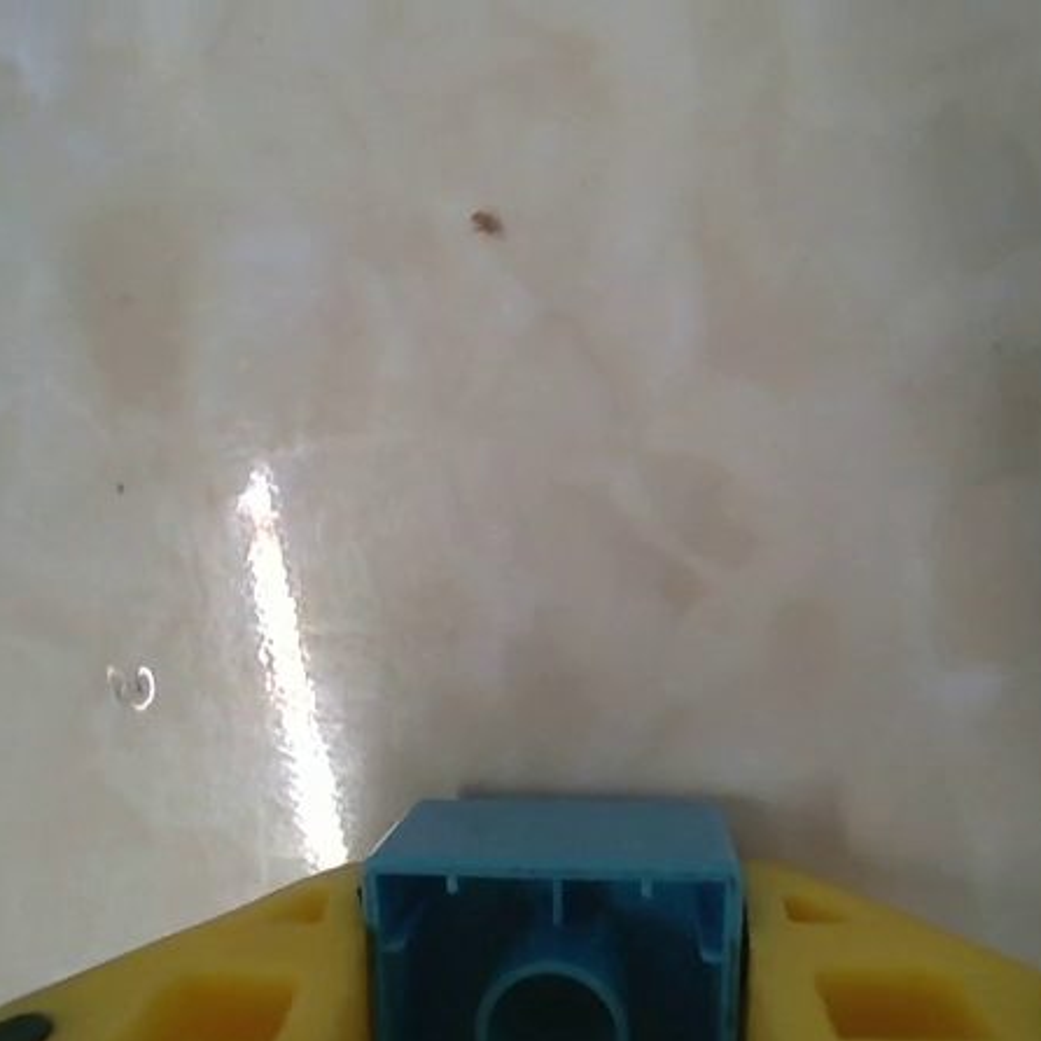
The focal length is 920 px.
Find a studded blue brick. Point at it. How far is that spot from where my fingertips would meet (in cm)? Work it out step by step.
Where the fingertips would meet: at (559, 917), depth ≈ 9.3 cm
Studded blue brick: at (561, 934), depth ≈ 7.9 cm
Forward = object depth − fingertip depth = 7.9 − 9.3 = -1.4 cm
Right of the fingertips ≈ 0.0 cm
Down from the fingertips ≈ -0.4 cm
Distance = √(forward² + right² + down²) = √((-1.4)² + 0.0² + (-0.4)²) = 1.5 cm
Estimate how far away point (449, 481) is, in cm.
9.9
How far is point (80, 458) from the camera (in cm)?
10.4
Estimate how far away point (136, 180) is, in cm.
10.3
